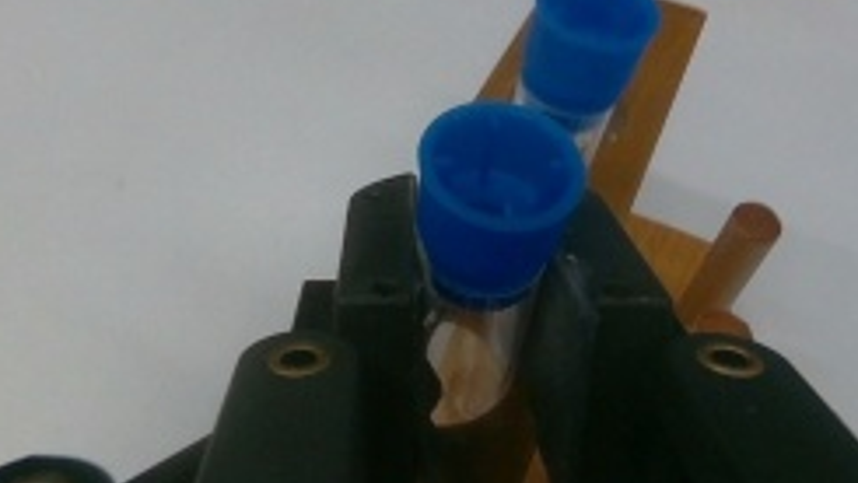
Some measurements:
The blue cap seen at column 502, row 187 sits 8.0 cm from the camera.
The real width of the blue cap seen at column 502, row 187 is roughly 1.5 cm.
